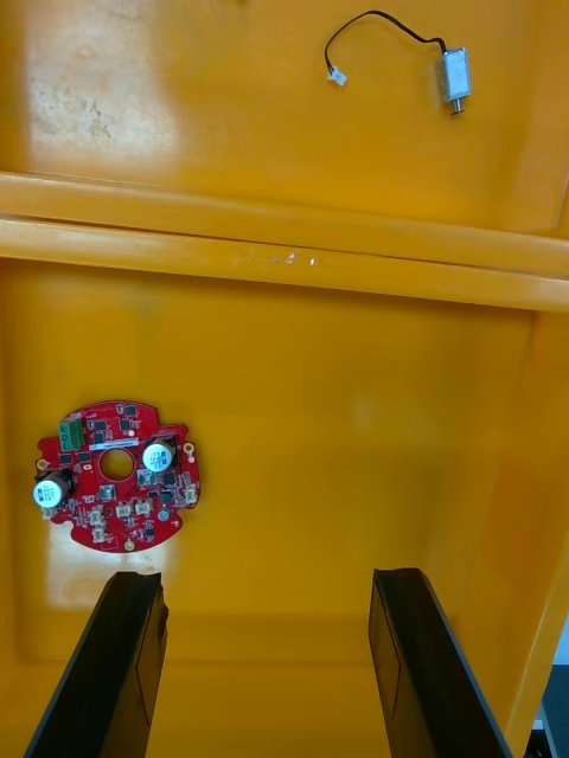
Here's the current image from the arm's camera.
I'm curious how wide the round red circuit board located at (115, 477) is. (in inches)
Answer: I'd put it at 3.5in.
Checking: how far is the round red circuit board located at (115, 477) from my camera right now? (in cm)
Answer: Around 27.0cm.
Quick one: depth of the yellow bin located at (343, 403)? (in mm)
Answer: That's 276mm.
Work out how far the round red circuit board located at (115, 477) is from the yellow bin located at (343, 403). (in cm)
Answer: They're about 14.0cm apart.
